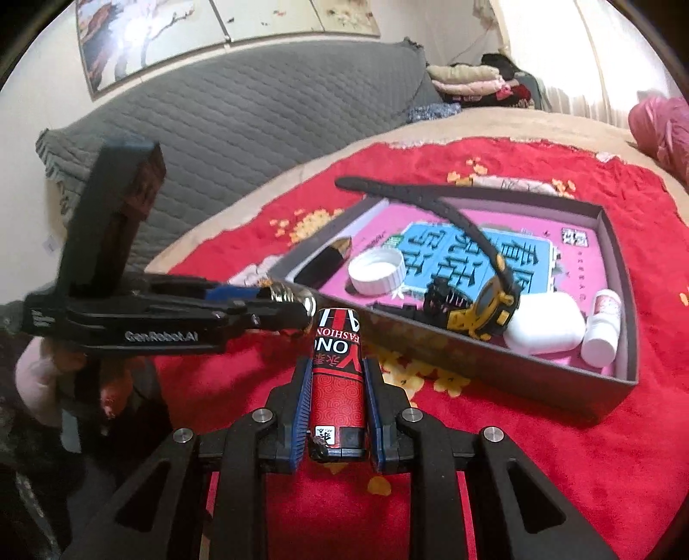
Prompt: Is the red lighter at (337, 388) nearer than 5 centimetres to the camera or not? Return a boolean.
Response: False

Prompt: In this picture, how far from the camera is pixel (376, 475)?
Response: The range from the camera to pixel (376, 475) is 11.7 centimetres.

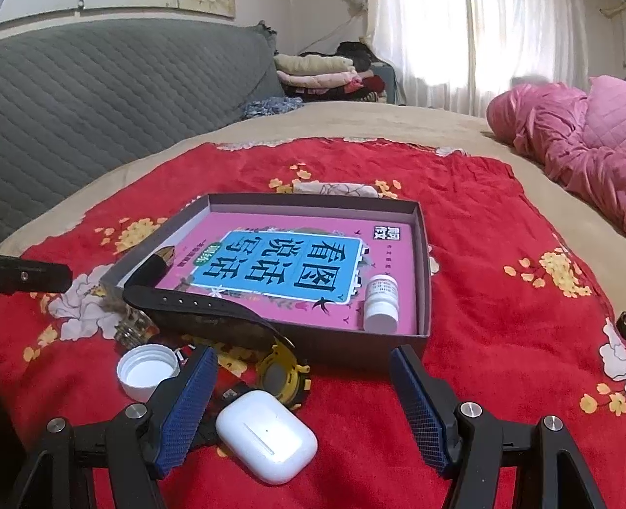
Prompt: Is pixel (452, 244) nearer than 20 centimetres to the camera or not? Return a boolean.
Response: False

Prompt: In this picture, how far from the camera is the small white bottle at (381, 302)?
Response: The range from the camera to the small white bottle at (381, 302) is 21.3 centimetres.

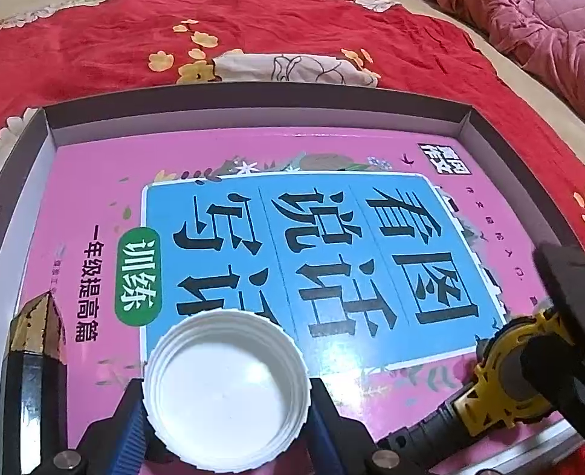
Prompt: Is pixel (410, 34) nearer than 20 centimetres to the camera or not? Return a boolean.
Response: False

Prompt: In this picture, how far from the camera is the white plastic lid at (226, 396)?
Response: The range from the camera to the white plastic lid at (226, 396) is 10.5 centimetres.

